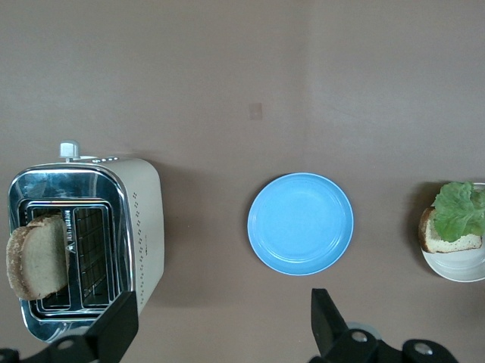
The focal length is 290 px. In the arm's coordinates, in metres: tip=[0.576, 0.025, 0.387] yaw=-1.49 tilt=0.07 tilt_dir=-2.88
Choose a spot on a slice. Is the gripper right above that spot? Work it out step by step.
Slice: pixel (35, 246)
Going straight down, the gripper lands at: (236, 184)
Error right in the picture ≈ -0.241 m
Error up in the picture ≈ -0.037 m
Picture right, in the arm's axes = (cos(yaw), sin(yaw)) = (cos(-1.49), sin(-1.49)) = (0.081, -0.997)
Picture up, in the arm's axes = (-sin(yaw), cos(yaw)) = (0.997, 0.081)
Move = error right × picture right + error up × picture up = -0.241 × (0.081, -0.997) + (-0.037) × (0.997, 0.081) = (-0.056, 0.237) m
Goal = tip + move = (0.576, 0.025) + (-0.056, 0.237) = (0.520, 0.262) m
Distance to move = √((-0.056)² + 0.237²) = 0.244 m
Lined up (within 0.02 m)? 0.244 ≥ 0.02, so no
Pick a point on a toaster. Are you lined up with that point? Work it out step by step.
Toaster: pixel (107, 198)
Going straight down, the gripper lands at: (236, 184)
Error right in the picture ≈ -0.159 m
Error up in the picture ≈ 0.016 m (measured parallel to the ground, though from here the point appears below the landing spot)
Picture right, in the arm's axes = (cos(yaw), sin(yaw)) = (cos(-1.49), sin(-1.49)) = (0.081, -0.997)
Picture up, in the arm's axes = (-sin(yaw), cos(yaw)) = (0.997, 0.081)
Move = error right × picture right + error up × picture up = -0.159 × (0.081, -0.997) + 0.016 × (0.997, 0.081) = (0.003, 0.160) m
Goal = tip + move = (0.576, 0.025) + (0.003, 0.160) = (0.579, 0.185) m
Distance to move = √(0.003² + 0.160²) = 0.160 m
Lined up (within 0.02 m)? 0.160 ≥ 0.02, so no
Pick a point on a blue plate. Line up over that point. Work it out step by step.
Blue plate: pixel (300, 221)
Going straight down, the gripper lands at: (236, 184)
Error right in the picture ≈ 0.119 m
Error up in the picture ≈ -0.074 m
Picture right, in the arm's axes = (cos(yaw), sin(yaw)) = (cos(-1.49), sin(-1.49)) = (0.081, -0.997)
Picture up, in the arm's axes = (-sin(yaw), cos(yaw)) = (0.997, 0.081)
Move = error right × picture right + error up × picture up = 0.119 × (0.081, -0.997) + (-0.074) × (0.997, 0.081) = (-0.064, -0.125) m
Goal = tip + move = (0.576, 0.025) + (-0.064, -0.125) = (0.512, -0.100) m
Distance to move = √((-0.064)² + (-0.125)²) = 0.140 m
Already lined up (within 0.02 m)? 0.140 ≥ 0.02, so no
